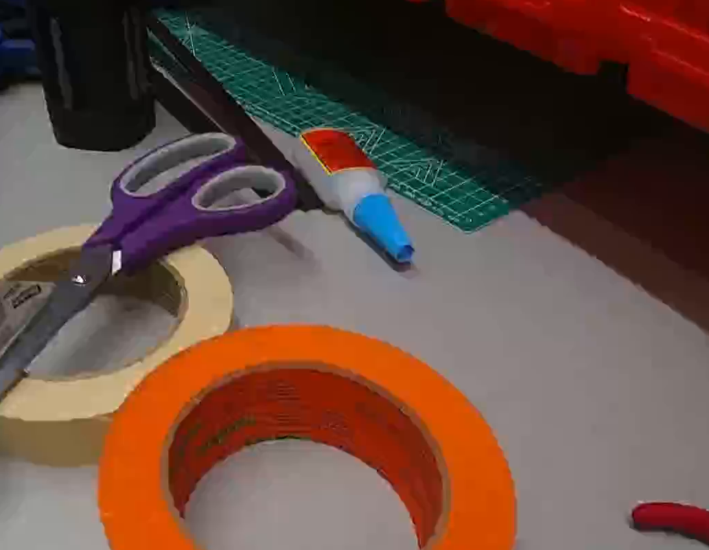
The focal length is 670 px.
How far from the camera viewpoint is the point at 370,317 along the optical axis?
28.9 centimetres

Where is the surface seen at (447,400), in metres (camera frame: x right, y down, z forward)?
(0.029, 0.036, 0.201)

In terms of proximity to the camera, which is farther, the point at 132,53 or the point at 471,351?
the point at 132,53

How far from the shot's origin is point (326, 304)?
0.294 m

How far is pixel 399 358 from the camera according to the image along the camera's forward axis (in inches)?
8.43

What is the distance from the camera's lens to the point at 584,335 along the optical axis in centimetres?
29.0

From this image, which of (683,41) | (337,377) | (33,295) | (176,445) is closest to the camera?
(176,445)

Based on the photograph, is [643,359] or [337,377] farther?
[643,359]

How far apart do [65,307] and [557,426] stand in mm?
186

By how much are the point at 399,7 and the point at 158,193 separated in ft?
1.395

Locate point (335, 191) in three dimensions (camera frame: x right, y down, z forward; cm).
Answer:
(-0.9, -4.2, 34.1)

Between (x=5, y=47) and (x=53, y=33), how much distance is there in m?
0.125

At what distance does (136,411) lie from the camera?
7.35 inches

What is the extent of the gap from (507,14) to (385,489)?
8.38 inches

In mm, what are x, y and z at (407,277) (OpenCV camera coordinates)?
(25, 0, 313)

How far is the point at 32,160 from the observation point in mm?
382

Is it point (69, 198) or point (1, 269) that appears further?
point (69, 198)

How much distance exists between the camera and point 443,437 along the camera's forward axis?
18.9 centimetres

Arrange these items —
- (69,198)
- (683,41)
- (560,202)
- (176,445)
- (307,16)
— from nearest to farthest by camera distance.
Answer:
(176,445)
(683,41)
(69,198)
(560,202)
(307,16)

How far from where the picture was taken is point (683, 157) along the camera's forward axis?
438mm

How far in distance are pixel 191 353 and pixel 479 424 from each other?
9.1 centimetres

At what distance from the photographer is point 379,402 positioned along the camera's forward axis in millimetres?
205
